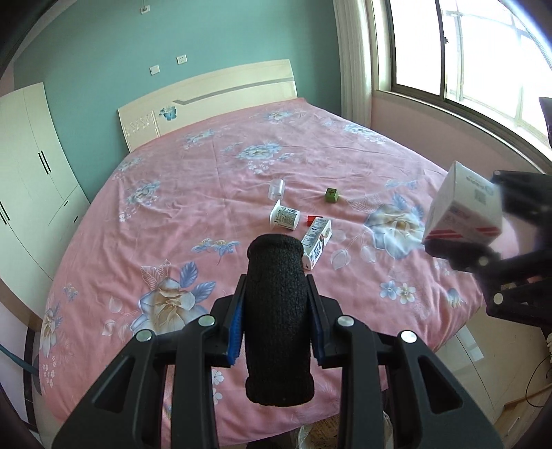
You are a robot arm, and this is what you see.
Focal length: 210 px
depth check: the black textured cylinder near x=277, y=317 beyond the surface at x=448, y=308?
no
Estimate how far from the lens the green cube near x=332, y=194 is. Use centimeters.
58.4 centimeters
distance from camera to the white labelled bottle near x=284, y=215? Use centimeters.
51.7 centimeters
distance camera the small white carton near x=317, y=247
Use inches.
17.7 inches
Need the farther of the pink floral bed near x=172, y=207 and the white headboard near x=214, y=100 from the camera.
the white headboard
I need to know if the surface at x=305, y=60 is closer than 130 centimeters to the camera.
no
